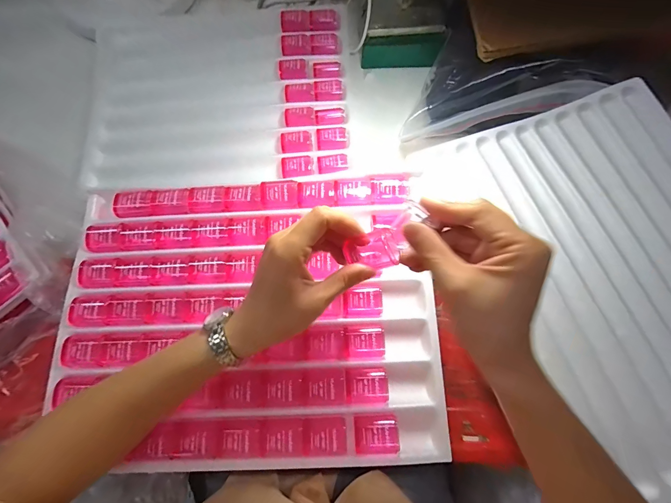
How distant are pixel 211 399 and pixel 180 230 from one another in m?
0.182

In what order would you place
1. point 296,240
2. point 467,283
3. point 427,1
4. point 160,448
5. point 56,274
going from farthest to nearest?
point 427,1 → point 56,274 → point 160,448 → point 296,240 → point 467,283

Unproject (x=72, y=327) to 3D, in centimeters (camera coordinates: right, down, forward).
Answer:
(-27.2, 7.8, 32.6)

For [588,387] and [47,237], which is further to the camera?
[47,237]

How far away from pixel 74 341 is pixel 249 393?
19.1 centimetres

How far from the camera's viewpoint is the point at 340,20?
0.494m

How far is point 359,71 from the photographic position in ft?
1.612

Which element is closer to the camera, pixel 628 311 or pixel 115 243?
pixel 628 311

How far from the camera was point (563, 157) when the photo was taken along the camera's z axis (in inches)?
14.73

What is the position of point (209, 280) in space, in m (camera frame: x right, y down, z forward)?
(-0.135, 0.031, 0.337)

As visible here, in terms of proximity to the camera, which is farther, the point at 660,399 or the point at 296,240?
the point at 660,399

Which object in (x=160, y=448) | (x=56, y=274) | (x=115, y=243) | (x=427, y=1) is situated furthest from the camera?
(x=427, y=1)

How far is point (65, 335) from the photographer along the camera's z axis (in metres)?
0.327

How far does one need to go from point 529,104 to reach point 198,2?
0.556 meters

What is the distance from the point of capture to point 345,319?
0.323 m

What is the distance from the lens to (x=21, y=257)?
375mm

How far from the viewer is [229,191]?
367mm

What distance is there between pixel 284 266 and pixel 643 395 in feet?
1.170

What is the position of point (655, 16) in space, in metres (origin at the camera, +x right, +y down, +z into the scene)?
(0.390, -0.287, 0.384)

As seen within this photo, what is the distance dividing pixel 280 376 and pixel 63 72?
0.917 m

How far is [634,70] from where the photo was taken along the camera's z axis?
399mm

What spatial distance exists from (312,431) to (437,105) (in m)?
0.418

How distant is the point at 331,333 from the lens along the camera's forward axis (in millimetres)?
312
